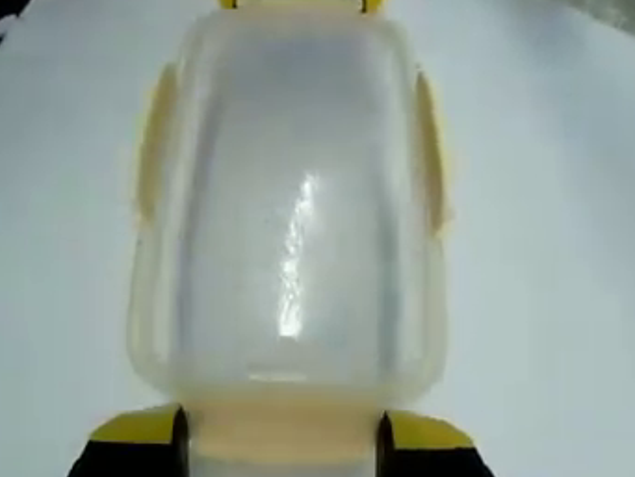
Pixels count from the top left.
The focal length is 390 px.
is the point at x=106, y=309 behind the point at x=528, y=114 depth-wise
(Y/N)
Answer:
N
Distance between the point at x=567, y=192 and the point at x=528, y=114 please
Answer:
Looks like 6.7 centimetres.
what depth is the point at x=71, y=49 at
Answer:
About 24.3 centimetres from the camera.
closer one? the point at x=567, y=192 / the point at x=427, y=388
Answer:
The point at x=427, y=388 is closer to the camera.
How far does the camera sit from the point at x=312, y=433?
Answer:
The point at x=312, y=433 sits about 11.3 centimetres away.
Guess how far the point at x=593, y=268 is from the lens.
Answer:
The depth is 22.0 centimetres.
